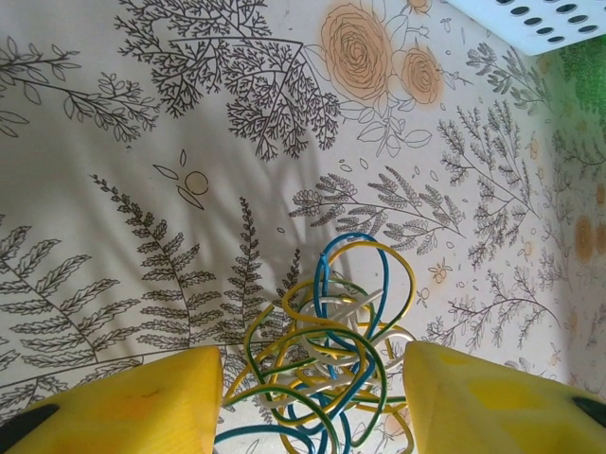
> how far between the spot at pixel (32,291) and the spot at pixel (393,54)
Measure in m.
Roughly 0.162 m.
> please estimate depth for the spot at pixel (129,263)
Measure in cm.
The camera is 10.3 cm from the spot at pixel (129,263).
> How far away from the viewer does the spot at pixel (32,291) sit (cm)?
Looks like 9.0 cm.
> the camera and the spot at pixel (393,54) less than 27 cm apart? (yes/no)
Yes.
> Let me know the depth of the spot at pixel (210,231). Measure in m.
Looks like 0.116 m.
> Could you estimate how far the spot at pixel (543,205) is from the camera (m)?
It's roughly 0.253 m from the lens.
